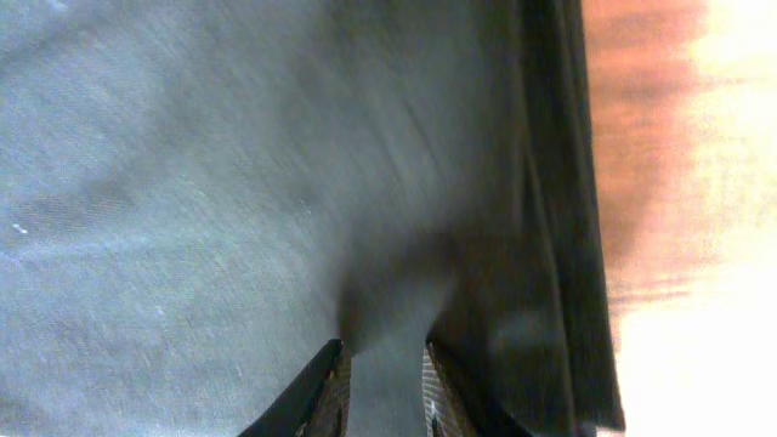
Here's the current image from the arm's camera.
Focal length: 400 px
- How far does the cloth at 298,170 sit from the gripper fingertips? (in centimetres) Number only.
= 4.9
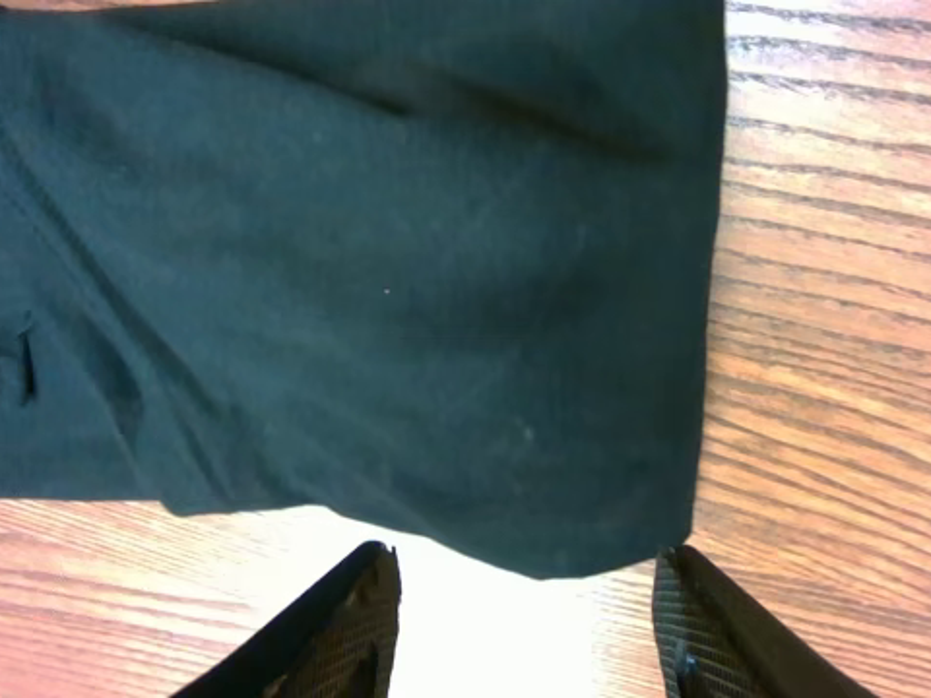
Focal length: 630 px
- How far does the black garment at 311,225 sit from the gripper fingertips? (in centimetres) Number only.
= 13.2
